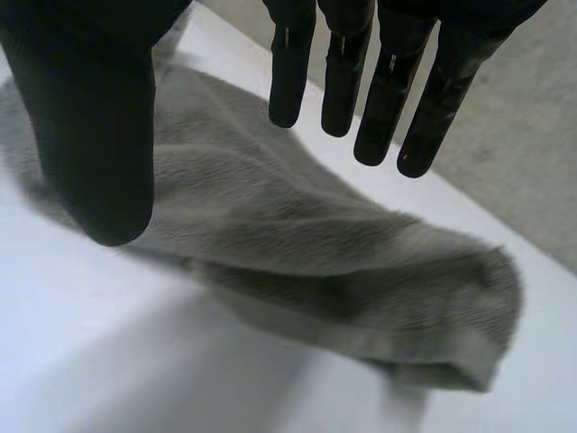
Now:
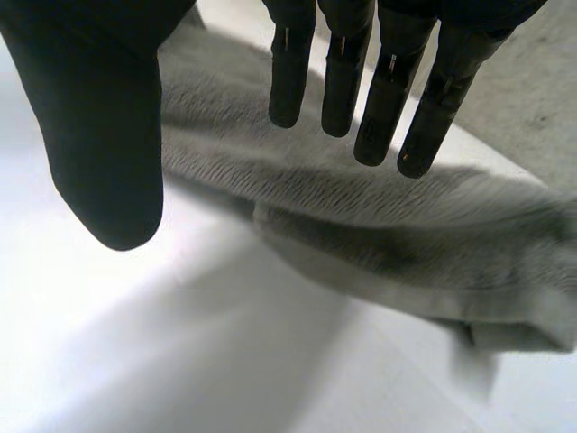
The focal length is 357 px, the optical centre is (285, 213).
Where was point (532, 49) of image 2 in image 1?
[474, 87]
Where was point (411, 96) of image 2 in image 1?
hidden
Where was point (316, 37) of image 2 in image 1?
hidden
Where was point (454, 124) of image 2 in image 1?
hidden
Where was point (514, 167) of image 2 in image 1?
[460, 196]
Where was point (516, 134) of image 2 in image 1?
[462, 165]
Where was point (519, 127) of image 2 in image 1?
[465, 159]
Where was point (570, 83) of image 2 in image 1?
[507, 121]
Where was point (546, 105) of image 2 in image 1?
[488, 139]
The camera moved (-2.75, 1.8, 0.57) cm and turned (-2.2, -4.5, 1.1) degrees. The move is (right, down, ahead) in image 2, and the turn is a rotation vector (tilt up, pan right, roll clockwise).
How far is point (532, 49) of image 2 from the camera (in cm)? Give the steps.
In image 1: (474, 87)
Lens distortion: small
Without the rotation = (474, 87) rotated by (2.2, 4.5, -1.1) degrees = (512, 61)
Parallax in x = 512 − 532 = -20 px
Pixels from centre = 512 − 285 = 227 px
Depth = (focal length × move right − pixels from centre × move ahead) ÷ parallax = (357 × (-2.75) − 227 × 0.57) ÷ (-20) = (-981.75 − 129.39) ÷ (-20) = -1111.14 ÷ (-20) = 55.6 cm
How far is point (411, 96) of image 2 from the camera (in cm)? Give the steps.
In image 1: hidden, so can't triangulate
Depth ≈ 67.3 cm
